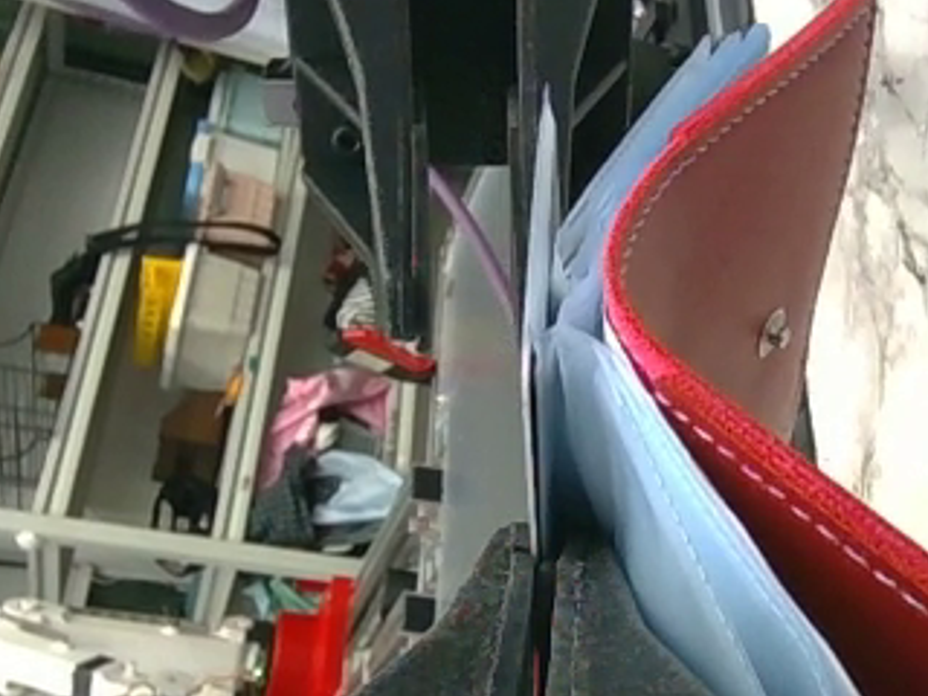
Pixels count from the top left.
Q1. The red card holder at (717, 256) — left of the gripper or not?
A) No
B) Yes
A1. A

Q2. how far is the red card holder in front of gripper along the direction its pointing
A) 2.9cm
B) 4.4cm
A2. A

